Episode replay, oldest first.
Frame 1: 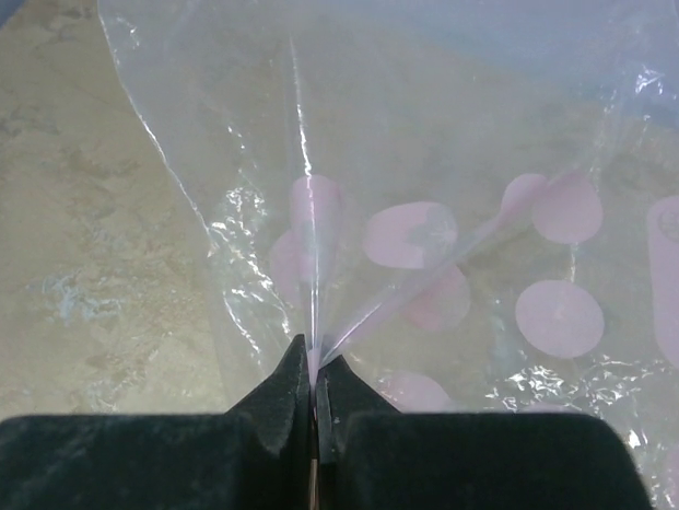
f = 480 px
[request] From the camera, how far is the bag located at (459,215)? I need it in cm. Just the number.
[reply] 38.3
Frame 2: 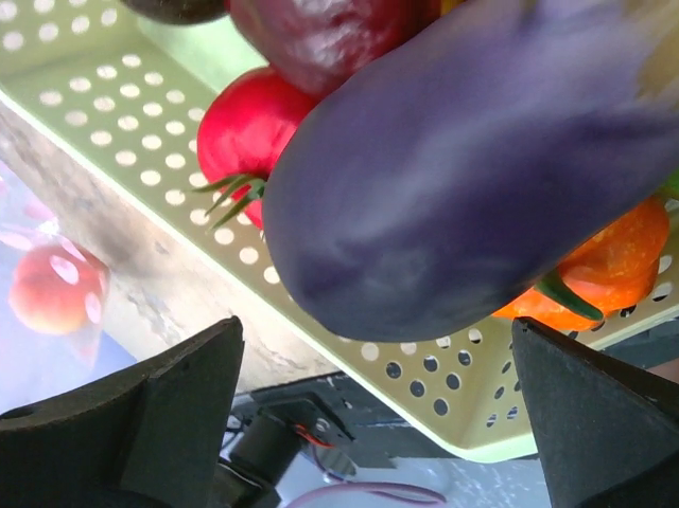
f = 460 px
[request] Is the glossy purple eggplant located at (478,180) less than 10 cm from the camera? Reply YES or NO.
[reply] YES
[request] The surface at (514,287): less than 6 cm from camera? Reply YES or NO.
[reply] NO
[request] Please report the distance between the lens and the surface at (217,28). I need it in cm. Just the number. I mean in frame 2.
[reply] 23.6
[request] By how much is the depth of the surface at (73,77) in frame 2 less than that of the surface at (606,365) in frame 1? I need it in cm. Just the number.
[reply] 10.5
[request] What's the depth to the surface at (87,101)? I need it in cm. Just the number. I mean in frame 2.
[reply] 23.8
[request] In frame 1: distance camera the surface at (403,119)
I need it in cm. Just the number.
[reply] 41.5
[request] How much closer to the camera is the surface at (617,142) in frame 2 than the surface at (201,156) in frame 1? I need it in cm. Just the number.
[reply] 33.0
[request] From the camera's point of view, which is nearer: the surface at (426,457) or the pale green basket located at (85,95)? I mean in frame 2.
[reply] pale green basket located at (85,95)
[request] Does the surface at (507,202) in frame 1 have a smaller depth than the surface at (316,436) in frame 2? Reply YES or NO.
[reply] YES
